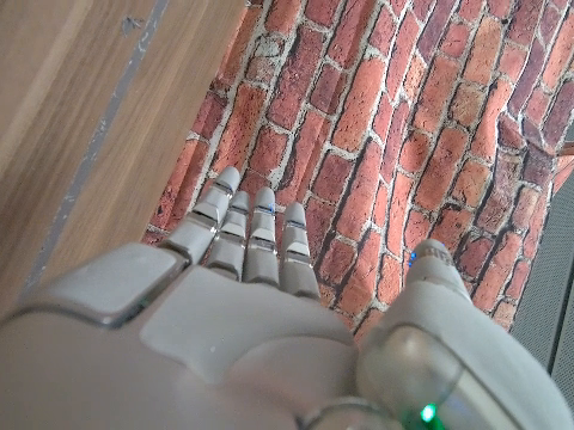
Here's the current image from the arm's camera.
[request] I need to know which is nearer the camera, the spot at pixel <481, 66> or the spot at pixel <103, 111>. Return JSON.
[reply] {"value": "spot at pixel <103, 111>"}
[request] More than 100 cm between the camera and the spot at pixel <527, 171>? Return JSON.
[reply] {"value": false}
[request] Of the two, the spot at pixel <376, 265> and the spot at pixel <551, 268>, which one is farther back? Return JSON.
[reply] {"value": "spot at pixel <551, 268>"}
